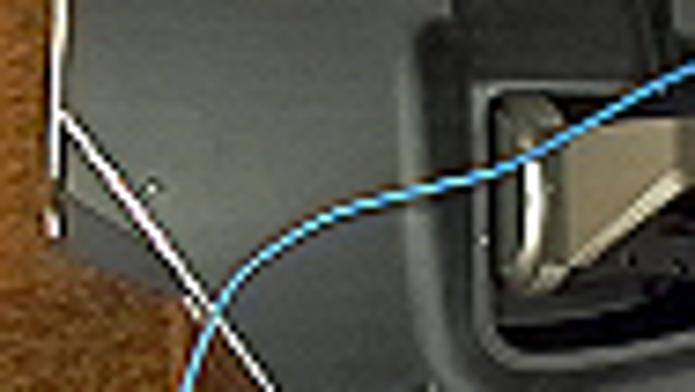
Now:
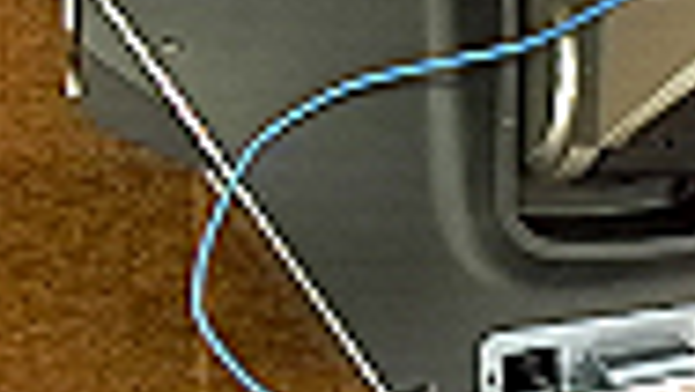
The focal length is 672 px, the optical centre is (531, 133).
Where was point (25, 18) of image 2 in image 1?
[3, 148]
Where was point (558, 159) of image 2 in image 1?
[528, 277]
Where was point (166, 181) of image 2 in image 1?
[137, 301]
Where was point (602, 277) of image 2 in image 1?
[581, 384]
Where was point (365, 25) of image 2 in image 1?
[341, 155]
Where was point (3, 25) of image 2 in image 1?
out of view
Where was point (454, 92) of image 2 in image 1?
[427, 217]
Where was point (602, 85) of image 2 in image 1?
[568, 208]
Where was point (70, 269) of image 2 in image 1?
out of view
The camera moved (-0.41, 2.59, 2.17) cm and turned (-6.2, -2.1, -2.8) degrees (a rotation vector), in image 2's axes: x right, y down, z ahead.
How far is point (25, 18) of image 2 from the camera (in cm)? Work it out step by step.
In image 1: (3, 148)
Lens distortion: small
Without the rotation = (3, 148) rotated by (6.2, 2.1, 2.8) degrees = (41, 51)
Shift in y = 51 − 18 = 33 px
Pixels from centre = 51 − 133 = -82 px
Depth = (focal length × move down − pixels from centre × move ahead) ÷ shift = (672 × 2.59 − (-82) × 2.17) ÷ 33 = (1740.48 − (-177.94)) ÷ 33 = 1918.42 ÷ 33 = 58.1 cm
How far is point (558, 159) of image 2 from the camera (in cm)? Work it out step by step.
In image 1: (528, 277)
Lens distortion: small
Without the rotation = (528, 277) rotated by (6.2, 2.1, 2.8) degrees = (547, 203)
Shift in y = 203 − 159 = 44 px
Pixels from centre = 203 − 133 = 70 px
Depth = (focal length × move down − pixels from centre × move ahead) ÷ shift = (672 × 2.59 − 70 × 2.17) ÷ 44 = (1740.48 − 151.9) ÷ 44 = 1588.58 ÷ 44 = 36.1 cm
